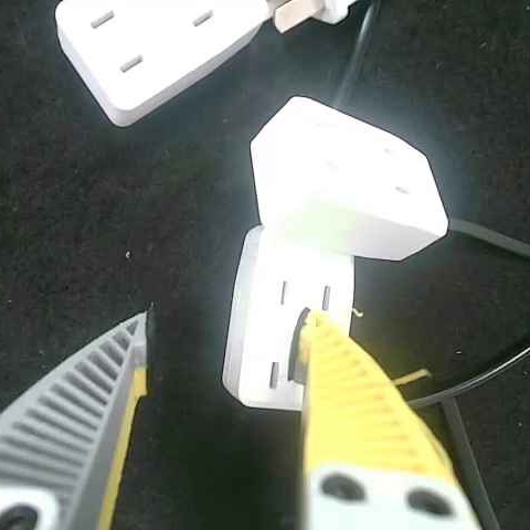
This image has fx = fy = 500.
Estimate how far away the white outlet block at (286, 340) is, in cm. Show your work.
Actual size ≈ 4.3 cm
Edge pixels: (277, 408), (300, 246)
Size in pixels = √((300 − 277)² + (408 − 246)²) = 164 px
Distance = focal length × actual size ÷ size in pixels = 500 × 4.3 ÷ 164 = 13.1 cm
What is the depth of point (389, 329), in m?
0.160
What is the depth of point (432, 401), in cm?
16.1
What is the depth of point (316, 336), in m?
0.125
